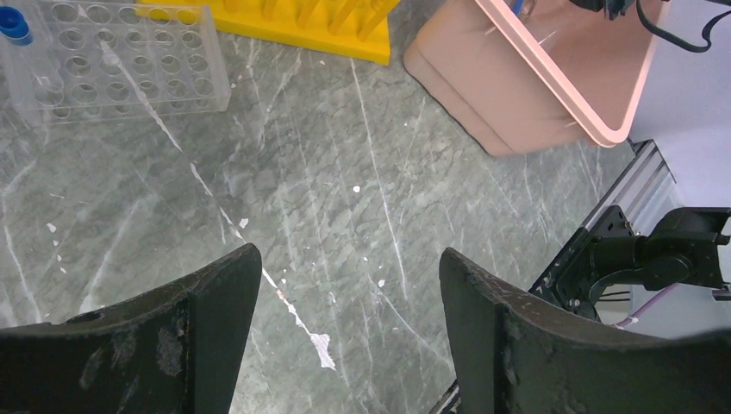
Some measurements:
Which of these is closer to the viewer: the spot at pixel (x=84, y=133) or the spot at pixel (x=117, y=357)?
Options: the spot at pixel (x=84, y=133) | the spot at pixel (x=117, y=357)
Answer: the spot at pixel (x=117, y=357)
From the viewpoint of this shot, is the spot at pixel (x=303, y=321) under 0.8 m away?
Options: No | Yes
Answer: Yes
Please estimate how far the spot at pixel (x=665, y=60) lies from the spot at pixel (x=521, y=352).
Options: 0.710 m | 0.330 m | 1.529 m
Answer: 0.710 m
